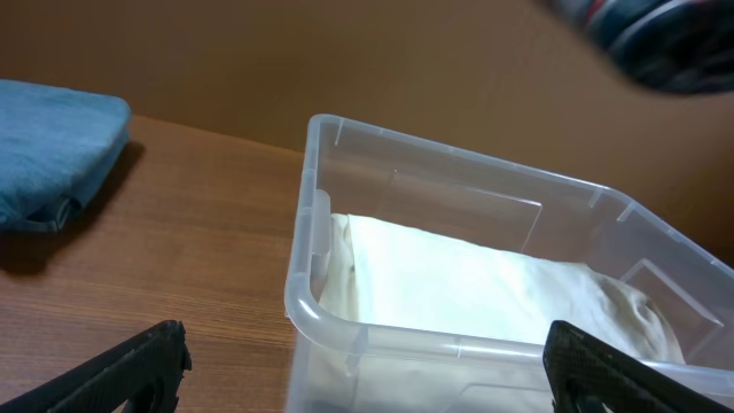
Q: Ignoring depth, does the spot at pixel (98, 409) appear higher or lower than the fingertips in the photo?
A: Lower.
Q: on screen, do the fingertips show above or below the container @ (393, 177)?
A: Below.
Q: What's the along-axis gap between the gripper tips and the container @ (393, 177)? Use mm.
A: 307 millimeters.
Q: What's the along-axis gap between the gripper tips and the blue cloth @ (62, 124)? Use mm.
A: 308 millimeters.
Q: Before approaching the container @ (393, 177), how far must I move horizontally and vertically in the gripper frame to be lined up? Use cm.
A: Right by 2.6 centimeters; down by 7.7 centimeters.
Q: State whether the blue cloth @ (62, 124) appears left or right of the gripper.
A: Left.
